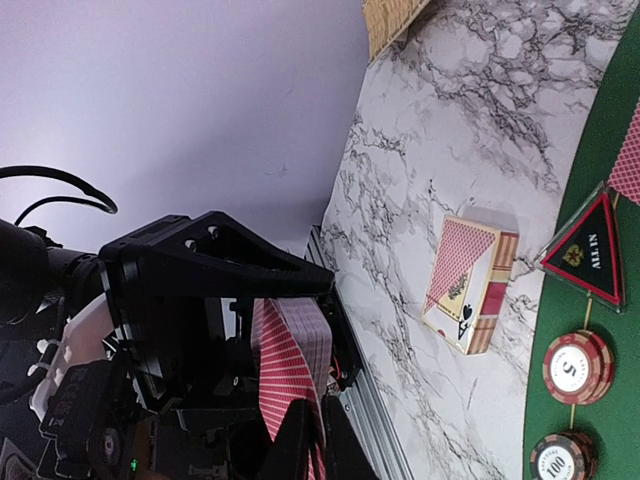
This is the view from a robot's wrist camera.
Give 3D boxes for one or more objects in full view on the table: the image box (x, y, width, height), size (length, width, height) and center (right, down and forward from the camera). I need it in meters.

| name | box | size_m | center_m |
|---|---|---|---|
| playing card box | [422, 216, 97, 139] | [0.088, 0.060, 0.021] | [0.111, 0.032, 0.239] |

